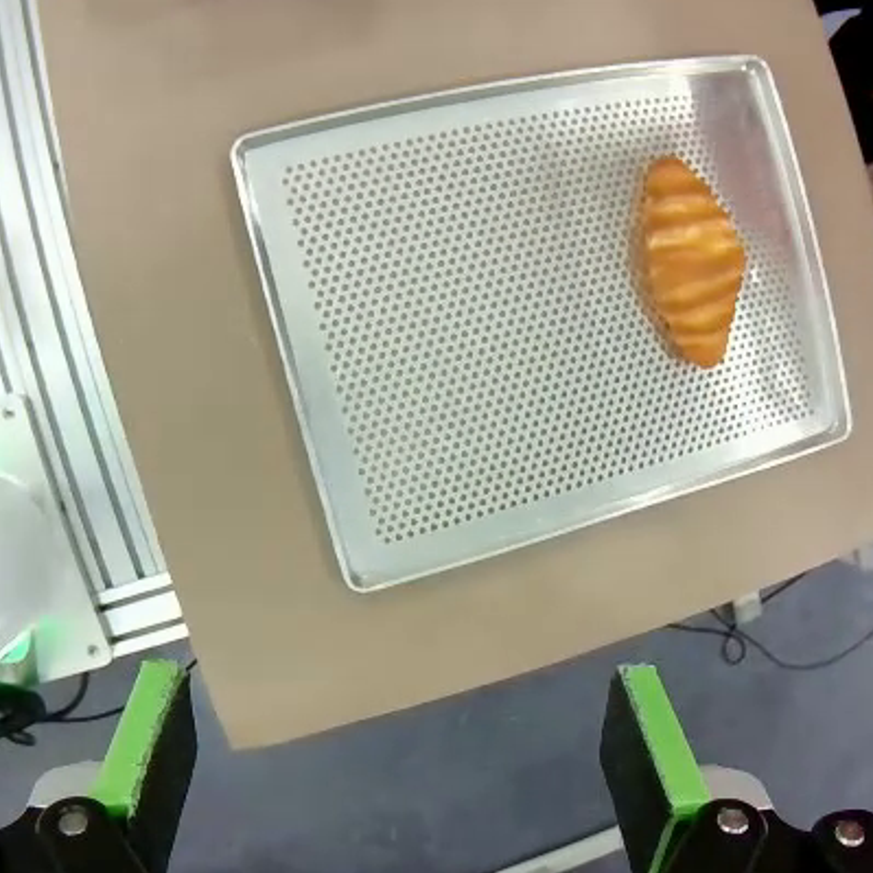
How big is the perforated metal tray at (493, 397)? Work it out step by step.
True span ≈ 31.0 cm
Opposite edges: (494, 83), (605, 517)
Span in pixels = sqrt((605 - 494)^2 + (517 - 83)^2) = 448 px
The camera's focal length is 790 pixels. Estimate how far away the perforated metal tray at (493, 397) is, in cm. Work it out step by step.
Distance = focal length * true span / span in pixels = 790 * 31.0 / 448 = 54.7 cm
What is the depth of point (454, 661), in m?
0.543
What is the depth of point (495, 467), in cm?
52.9
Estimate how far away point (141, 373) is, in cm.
49.2
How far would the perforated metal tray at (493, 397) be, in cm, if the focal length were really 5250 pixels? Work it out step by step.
Distance = focal length * true span / span in pixels = 5250 * 31.0 / 448 = 363.3 cm
